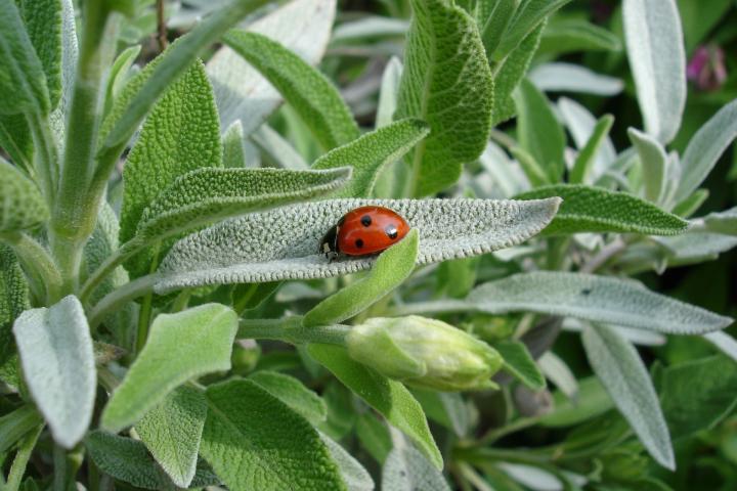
the pale green leaf underside located at (312, 220) len = 3 cm.
the ladybug red shell camera range = 11 cm.
